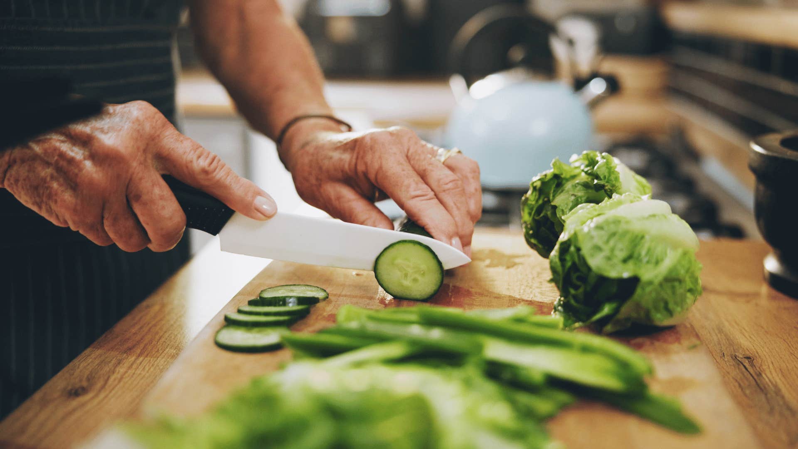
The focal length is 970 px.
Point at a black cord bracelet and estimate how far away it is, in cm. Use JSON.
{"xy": [304, 117], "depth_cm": 72.7}
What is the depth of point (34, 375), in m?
0.666
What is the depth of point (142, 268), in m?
0.751
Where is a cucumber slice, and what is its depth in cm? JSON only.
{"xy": [290, 295], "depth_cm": 58.6}
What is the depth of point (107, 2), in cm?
68.6
